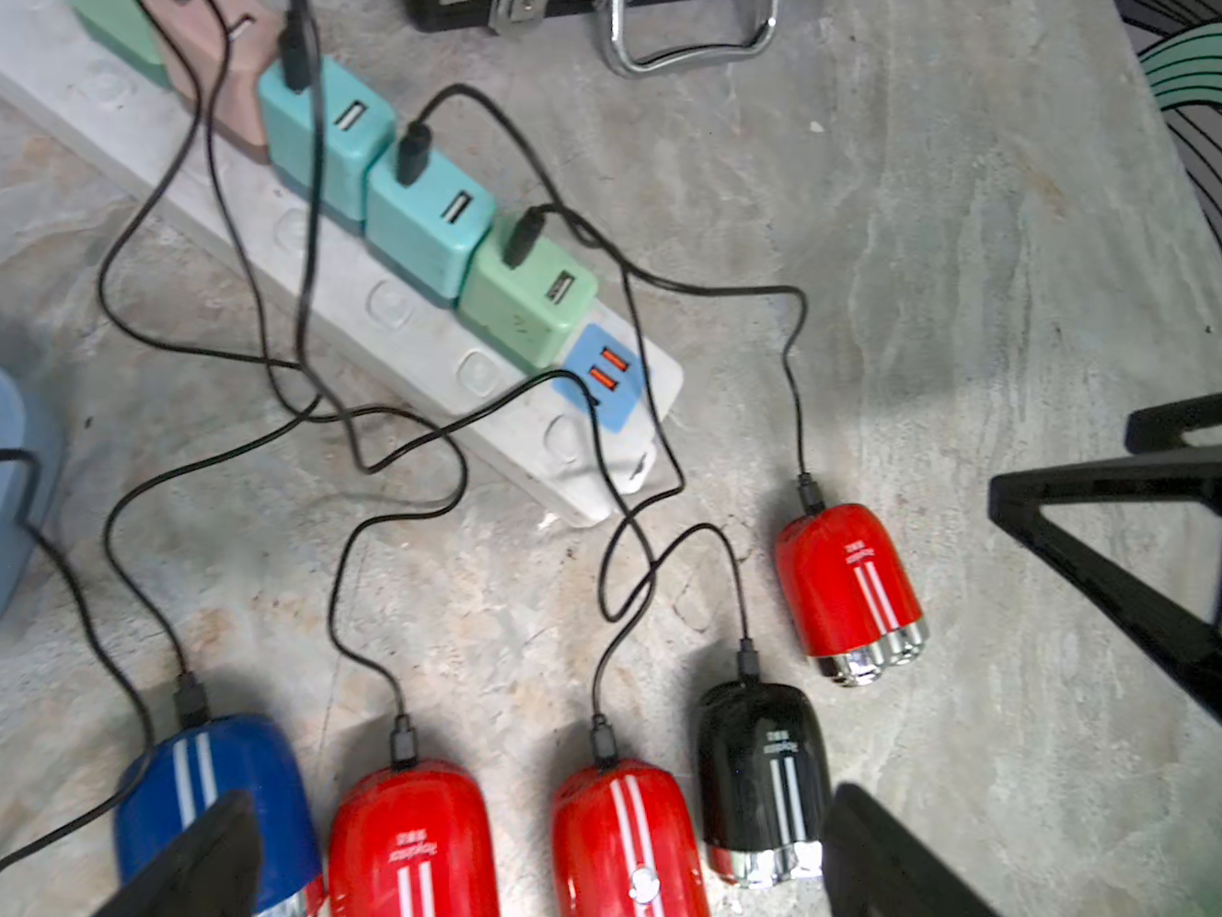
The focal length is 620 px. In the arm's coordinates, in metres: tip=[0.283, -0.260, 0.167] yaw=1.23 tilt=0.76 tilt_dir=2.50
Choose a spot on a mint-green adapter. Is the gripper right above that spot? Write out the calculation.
Mint-green adapter: pixel (531, 295)
Spot straight below the gripper: (435, 694)
Error right in the image ≈ 0.020 m
Error up in the image ≈ 0.126 m
Image right, in the arm's axes = (cos(yaw), sin(yaw)) = (cos(1.23), sin(1.23)) = (0.334, 0.942)
Image up, in the arm's axes = (-sin(yaw), cos(yaw)) = (-0.942, 0.334)
Move = error right · image right + error up · image up = 0.020 · (0.334, 0.942) + 0.126 · (-0.942, 0.334) = (-0.112, 0.061) m
Goal = tip + move = (0.283, -0.260) + (-0.112, 0.061) = (0.171, -0.199) m
Distance to move = √((-0.112)² + 0.061²) = 0.128 m
Lined up (within 0.02 m)? 0.128 ≥ 0.02, so no
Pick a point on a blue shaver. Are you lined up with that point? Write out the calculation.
Blue shaver: pixel (241, 755)
Spot straight below the gripper: (435, 694)
Error right in the image ≈ -0.065 m
Error up in the image ≈ -0.012 m
Image right, in the arm's axes = (cos(yaw), sin(yaw)) = (cos(1.23), sin(1.23)) = (0.334, 0.942)
Image up, in the arm's axes = (-sin(yaw), cos(yaw)) = (-0.942, 0.334)
Move = error right · image right + error up · image up = -0.065 · (0.334, 0.942) + (-0.012) · (-0.942, 0.334) = (-0.010, -0.065) m
Goal = tip + move = (0.283, -0.260) + (-0.010, -0.065) = (0.273, -0.325) m
Distance to move = √((-0.010)² + (-0.065)²) = 0.066 m
Lined up (within 0.02 m)? 0.066 ≥ 0.02, so no
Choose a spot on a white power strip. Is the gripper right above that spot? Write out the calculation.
White power strip: pixel (397, 313)
Spot straight below the gripper: (435, 694)
Error right in the image ≈ -0.022 m
Error up in the image ≈ 0.134 m
Image right, in the arm's axes = (cos(yaw), sin(yaw)) = (cos(1.23), sin(1.23)) = (0.334, 0.942)
Image up, in the arm's axes = (-sin(yaw), cos(yaw)) = (-0.942, 0.334)
Move = error right · image right + error up · image up = -0.022 · (0.334, 0.942) + 0.134 · (-0.942, 0.334) = (-0.134, 0.024) m
Goal = tip + move = (0.283, -0.260) + (-0.134, 0.024) = (0.149, -0.236) m
Distance to move = √((-0.134)² + 0.024²) = 0.136 m
Lined up (within 0.02 m)? 0.136 ≥ 0.02, so no
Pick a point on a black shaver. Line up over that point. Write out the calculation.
Black shaver: pixel (766, 773)
Spot straight below the gripper: (435, 694)
Error right in the image ≈ 0.125 m
Error up in the image ≈ -0.028 m
Image right, in the arm's axes = (cos(yaw), sin(yaw)) = (cos(1.23), sin(1.23)) = (0.334, 0.942)
Image up, in the arm's axes = (-sin(yaw), cos(yaw)) = (-0.942, 0.334)
Move = error right · image right + error up · image up = 0.125 · (0.334, 0.942) + (-0.028) · (-0.942, 0.334) = (0.068, 0.108) m
Goal = tip + move = (0.283, -0.260) + (0.068, 0.108) = (0.351, -0.152) m
Distance to move = √(0.068² + 0.108²) = 0.128 m
Lined up to begin with (within 0.02 m)? 0.128 ≥ 0.02, so no
